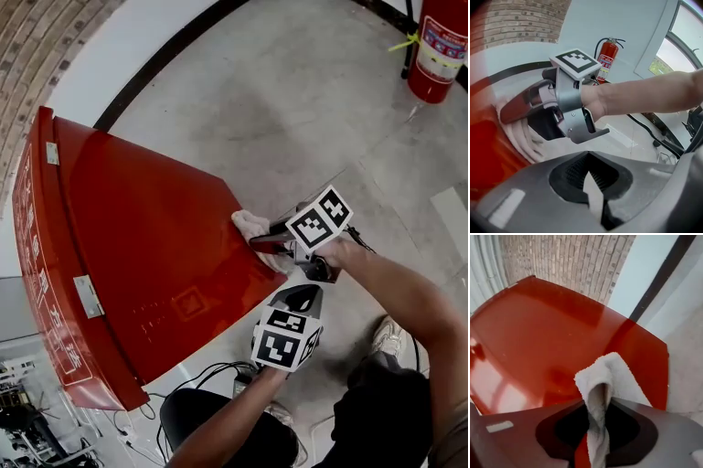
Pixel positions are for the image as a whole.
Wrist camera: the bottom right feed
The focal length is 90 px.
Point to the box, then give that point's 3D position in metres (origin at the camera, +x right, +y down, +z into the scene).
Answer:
(541, 340), at (-0.082, -0.019, 0.160)

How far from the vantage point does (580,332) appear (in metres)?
0.180

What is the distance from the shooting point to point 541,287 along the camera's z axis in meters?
0.239

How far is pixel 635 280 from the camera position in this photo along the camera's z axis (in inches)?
21.98

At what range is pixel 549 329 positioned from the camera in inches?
6.78

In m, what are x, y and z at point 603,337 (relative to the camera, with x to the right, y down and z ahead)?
(0.035, -0.028, 0.182)

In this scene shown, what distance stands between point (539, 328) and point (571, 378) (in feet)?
0.381

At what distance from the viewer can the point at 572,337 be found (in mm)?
172

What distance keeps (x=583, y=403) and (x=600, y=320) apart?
0.175 metres

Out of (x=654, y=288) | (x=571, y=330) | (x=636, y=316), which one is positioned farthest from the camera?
(x=636, y=316)

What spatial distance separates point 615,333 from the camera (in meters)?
0.193

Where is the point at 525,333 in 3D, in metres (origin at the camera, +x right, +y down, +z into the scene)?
(-0.118, -0.034, 0.162)

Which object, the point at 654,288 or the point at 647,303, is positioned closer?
the point at 654,288

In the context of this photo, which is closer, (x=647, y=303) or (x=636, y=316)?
(x=647, y=303)

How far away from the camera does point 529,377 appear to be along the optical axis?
0.131 m

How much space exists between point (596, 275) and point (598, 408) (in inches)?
39.51

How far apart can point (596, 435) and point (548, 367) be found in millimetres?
117

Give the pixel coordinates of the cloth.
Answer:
(604, 377)

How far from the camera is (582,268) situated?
28.23 inches
